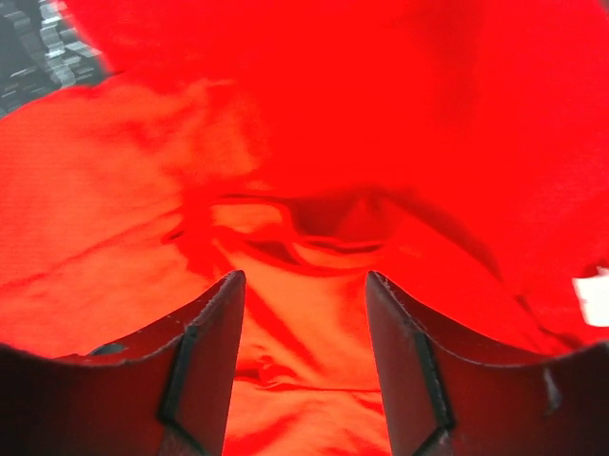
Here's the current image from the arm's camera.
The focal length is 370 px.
Prompt: Find the left/right offset of the red cloth seen at (309, 146) relative to the tips of the gripper. Give it in cm. Return JSON. Positive means right.
Response: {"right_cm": 0.3}

Prompt: Estimate the distance between the camera and the red cloth seen at (309, 146). Give it in cm. Return JSON.
Response: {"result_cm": 21.0}

